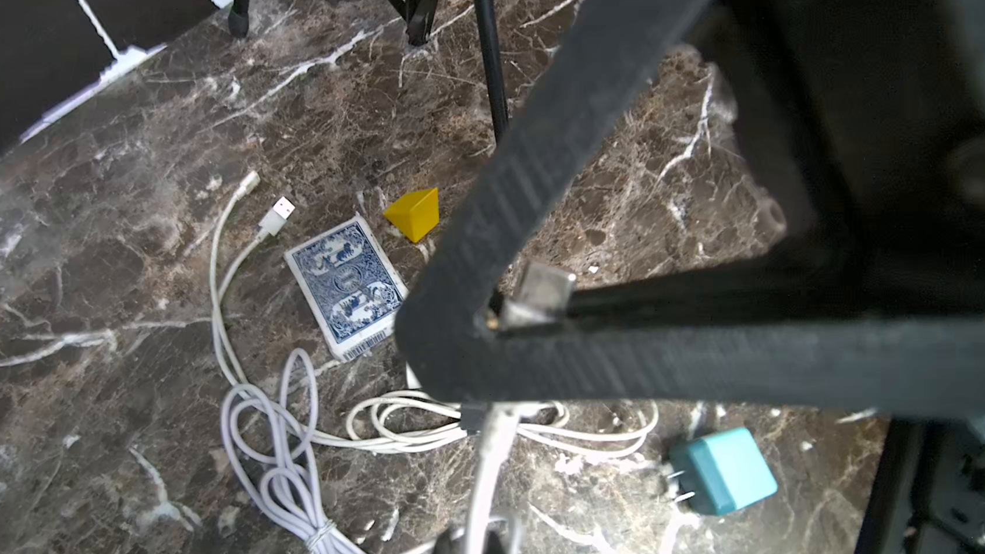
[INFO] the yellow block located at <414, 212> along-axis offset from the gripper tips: 9 inches
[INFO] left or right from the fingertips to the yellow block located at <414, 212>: left
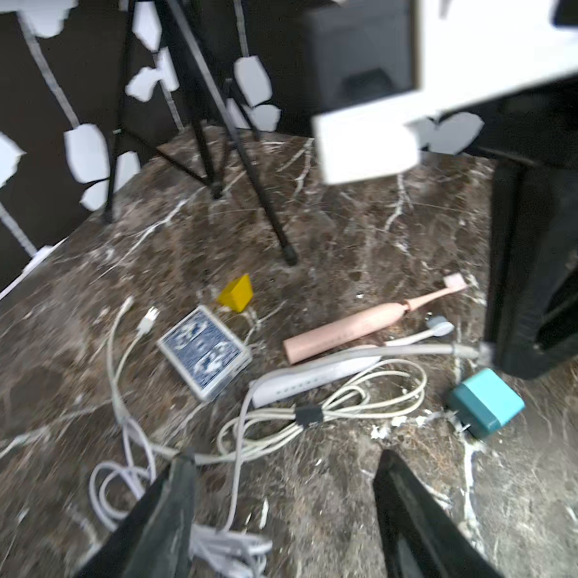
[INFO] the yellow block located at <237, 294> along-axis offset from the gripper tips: 11 inches
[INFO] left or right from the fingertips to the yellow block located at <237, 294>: left
